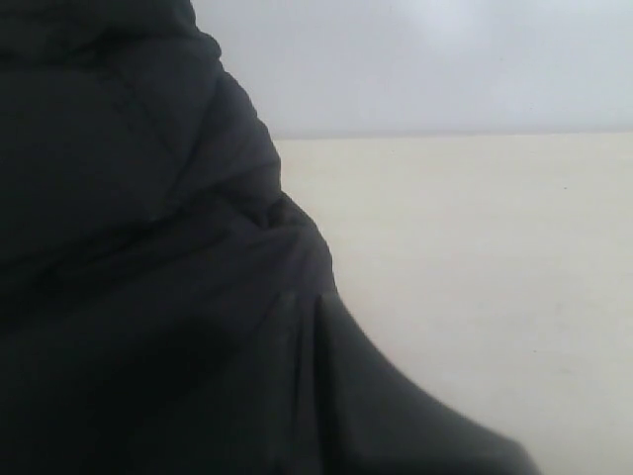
**Question:** Find the distance between the surface at (568,132) and the surface at (588,305). Report lengths in mm. Roughly is fine.
**Answer:** 356

**Question:** Judging by depth only, is the surface at (588,305) nearer to the viewer than the surface at (568,132)? (yes/no)
**Answer:** Yes

**Question:** Report the point-to-point distance between the surface at (443,154) and the surface at (167,62). Report lengths in mm. Roughly is fine.
**Answer:** 520

**Question:** How far is the surface at (337,447) from me, looking through this camera? Report lengths in mm. Roughly is fine.
**Answer:** 61

**Question:** Which object has the greater depth, the surface at (167,62) or the surface at (538,294)?
**Answer:** surface at (538,294)

**Question:** What's the z-distance of the surface at (161,56) from the camera? Report lengths in mm. Roughly is fine.
**Answer:** 157

**Question:** From this vantage point, how far off is the surface at (443,154)? Report lengths in mm. Roughly is fine.
**Answer:** 631

**Question:** How far from the surface at (337,447) is the surface at (538,294)? Report lengths in mm. Roughly is fine.
**Answer:** 390

